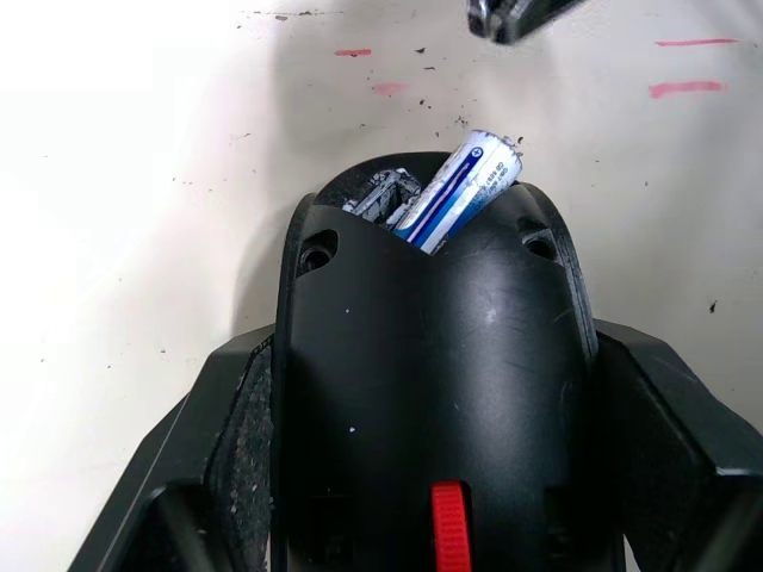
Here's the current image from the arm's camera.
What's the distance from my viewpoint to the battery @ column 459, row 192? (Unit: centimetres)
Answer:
about 9 centimetres
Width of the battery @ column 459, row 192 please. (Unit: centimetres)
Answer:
about 1 centimetre
